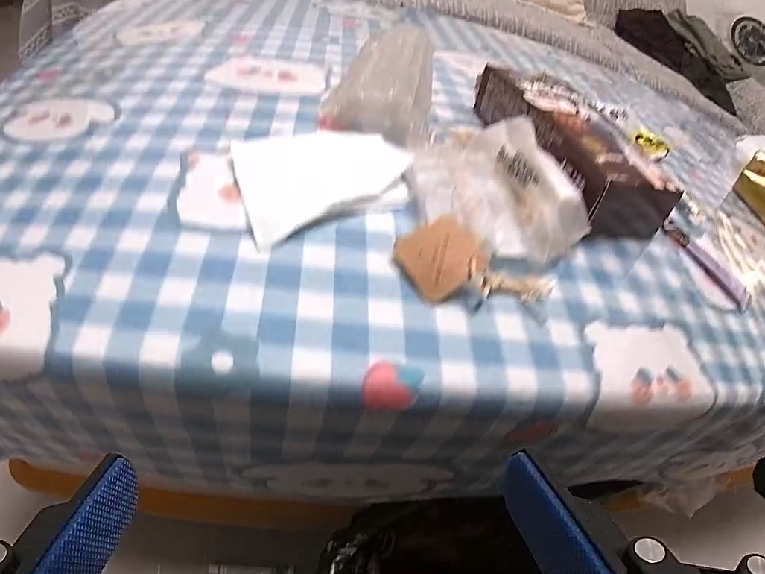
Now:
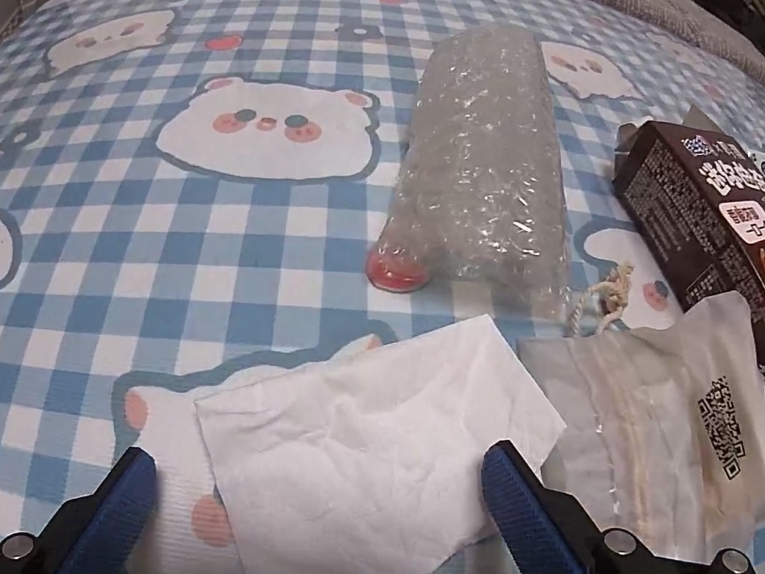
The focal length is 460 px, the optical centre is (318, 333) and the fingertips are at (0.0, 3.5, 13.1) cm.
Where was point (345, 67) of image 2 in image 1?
[314, 55]
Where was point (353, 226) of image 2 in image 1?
[312, 109]
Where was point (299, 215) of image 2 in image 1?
[283, 105]
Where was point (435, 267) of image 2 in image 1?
[353, 120]
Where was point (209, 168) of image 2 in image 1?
[234, 88]
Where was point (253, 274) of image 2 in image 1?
[258, 123]
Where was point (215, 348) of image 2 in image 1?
[238, 142]
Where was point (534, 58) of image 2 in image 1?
[418, 39]
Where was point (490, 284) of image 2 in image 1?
[380, 123]
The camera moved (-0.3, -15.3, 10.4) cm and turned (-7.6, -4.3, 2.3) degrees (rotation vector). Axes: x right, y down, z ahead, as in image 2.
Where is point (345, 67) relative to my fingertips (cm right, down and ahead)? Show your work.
Match in image 1: (314, 55)
Lens distortion: too large to triangulate
Estimated depth ~ 22.1 cm
Right of the camera ~ 1.5 cm
Down from the camera ~ -14.6 cm
Offset = (right, down, depth) - fingertips = (1.5, -14.6, 22.1) - (0.0, 3.5, 13.1) = (1.5, -18.1, 9.0) cm
Would closing now pinch that exact spot? no
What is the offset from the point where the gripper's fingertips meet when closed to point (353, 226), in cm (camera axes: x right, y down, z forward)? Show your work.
Match in image 1: (312, 109)
Lens distortion: too large to triangulate
Estimated depth ~ 16.5 cm
Right of the camera = (x - centre x) * depth / focal length = (353 - 318) * 16.5 / 460 = 1.3 cm
Down from the camera = (y - centre y) * depth / focal length = (226 - 333) * 16.5 / 460 = -3.8 cm
Offset = (right, down, depth) - fingertips = (1.3, -3.8, 16.5) - (0.0, 3.5, 13.1) = (1.3, -7.3, 3.4) cm
Would closing now pinch that exact spot? no
